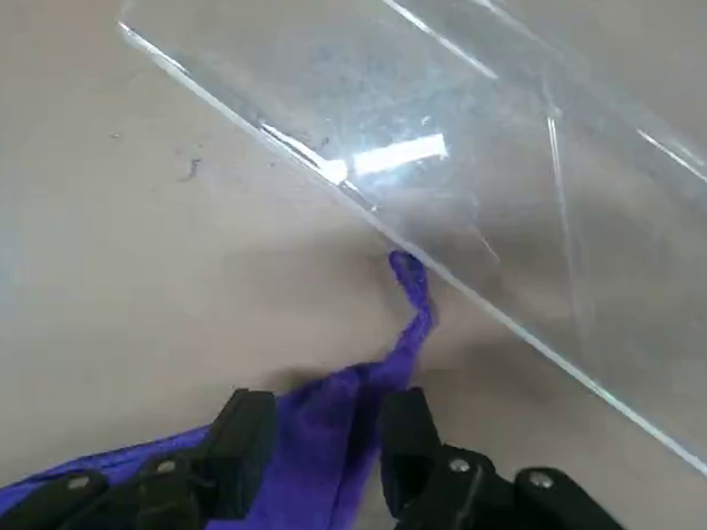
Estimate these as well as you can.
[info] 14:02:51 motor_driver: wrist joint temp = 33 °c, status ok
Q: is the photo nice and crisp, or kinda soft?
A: it's kinda soft and a bit blurry, without much fine detail.
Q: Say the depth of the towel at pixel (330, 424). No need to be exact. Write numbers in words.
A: Nineteen centimetres
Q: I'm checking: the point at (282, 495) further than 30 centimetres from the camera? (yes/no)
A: No
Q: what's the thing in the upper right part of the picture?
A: it's a clear, see-through plastic container or box-like piece with straight edges.
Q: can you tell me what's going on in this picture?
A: a black two-fingered gripper is over a purple cloth on a beige surface, next to a clear plastic object with shiny reflections.
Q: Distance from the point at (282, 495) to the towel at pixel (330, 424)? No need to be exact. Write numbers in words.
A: Four centimetres
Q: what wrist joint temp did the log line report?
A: it reported a wrist joint temp of 33 °c.
